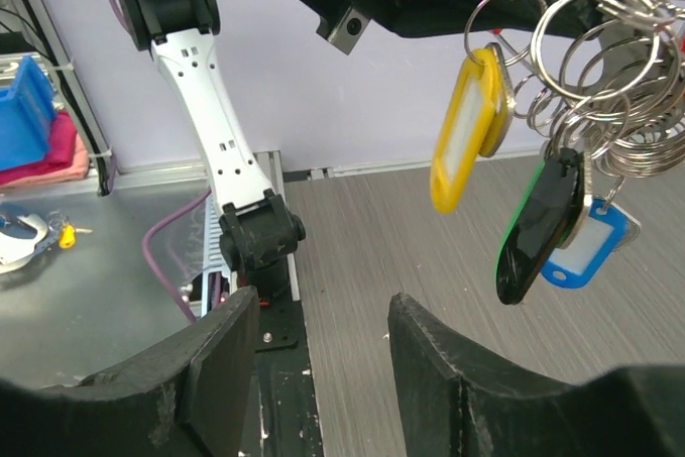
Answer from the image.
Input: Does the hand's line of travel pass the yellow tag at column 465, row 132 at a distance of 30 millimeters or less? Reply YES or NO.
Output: NO
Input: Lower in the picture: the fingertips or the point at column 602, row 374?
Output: the point at column 602, row 374
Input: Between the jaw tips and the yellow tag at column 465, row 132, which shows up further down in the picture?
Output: the jaw tips
